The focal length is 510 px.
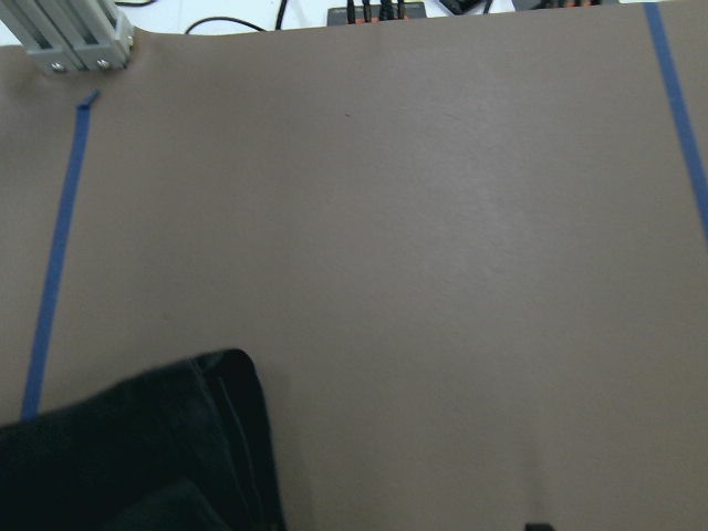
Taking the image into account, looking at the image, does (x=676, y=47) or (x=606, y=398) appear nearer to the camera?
(x=606, y=398)

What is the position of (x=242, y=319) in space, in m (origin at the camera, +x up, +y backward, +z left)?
(-0.033, -0.301, 0.066)

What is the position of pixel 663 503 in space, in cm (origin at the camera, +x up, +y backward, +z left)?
(-12.0, -25.4, -15.4)

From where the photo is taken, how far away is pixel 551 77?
1.141 ft

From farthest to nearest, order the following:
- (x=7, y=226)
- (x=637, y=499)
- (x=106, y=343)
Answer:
(x=7, y=226), (x=106, y=343), (x=637, y=499)

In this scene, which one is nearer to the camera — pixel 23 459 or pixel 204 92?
pixel 23 459

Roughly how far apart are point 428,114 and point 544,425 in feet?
0.675

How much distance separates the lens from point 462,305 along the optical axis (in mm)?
296

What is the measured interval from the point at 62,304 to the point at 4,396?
5.9cm

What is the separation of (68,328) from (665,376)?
1.118 feet

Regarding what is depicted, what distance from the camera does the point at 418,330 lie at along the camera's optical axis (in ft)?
0.959

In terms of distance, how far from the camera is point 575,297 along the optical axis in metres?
0.294

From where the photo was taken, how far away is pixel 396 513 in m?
0.260

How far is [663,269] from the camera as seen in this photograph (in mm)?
296

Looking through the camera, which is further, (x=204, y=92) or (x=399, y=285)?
(x=204, y=92)

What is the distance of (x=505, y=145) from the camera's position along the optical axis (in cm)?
33.2

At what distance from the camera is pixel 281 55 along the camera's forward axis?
36.7 centimetres

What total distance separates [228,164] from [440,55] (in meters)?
0.166

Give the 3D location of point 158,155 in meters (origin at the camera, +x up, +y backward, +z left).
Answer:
(0.073, -0.344, 0.132)

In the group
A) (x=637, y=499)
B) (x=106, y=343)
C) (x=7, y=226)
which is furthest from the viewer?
(x=7, y=226)

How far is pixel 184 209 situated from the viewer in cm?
32.8

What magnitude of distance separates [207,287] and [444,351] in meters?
0.145

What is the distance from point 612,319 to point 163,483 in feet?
0.849
